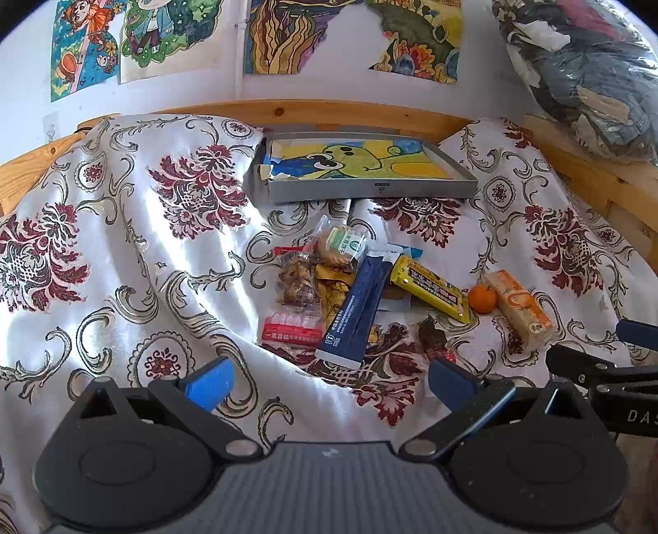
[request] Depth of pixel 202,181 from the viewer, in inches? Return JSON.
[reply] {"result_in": 15.5}
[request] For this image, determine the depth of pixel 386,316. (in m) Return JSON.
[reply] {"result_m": 0.338}
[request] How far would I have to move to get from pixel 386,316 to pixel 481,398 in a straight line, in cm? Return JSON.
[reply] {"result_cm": 26.1}
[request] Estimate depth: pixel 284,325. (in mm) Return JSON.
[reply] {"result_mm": 299}
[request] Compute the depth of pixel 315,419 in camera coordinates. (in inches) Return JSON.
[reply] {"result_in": 7.8}
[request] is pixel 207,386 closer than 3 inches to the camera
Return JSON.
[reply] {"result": false}
